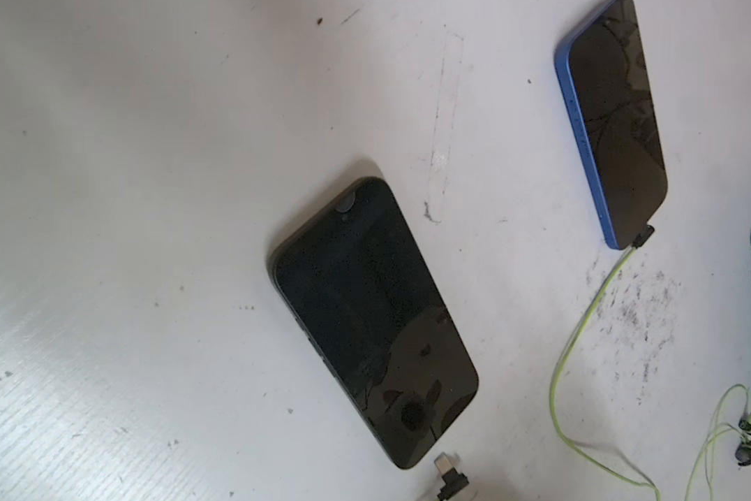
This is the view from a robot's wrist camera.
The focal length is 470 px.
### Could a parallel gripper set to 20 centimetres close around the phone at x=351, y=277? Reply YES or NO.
YES

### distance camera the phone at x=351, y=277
approximately 8.8 inches

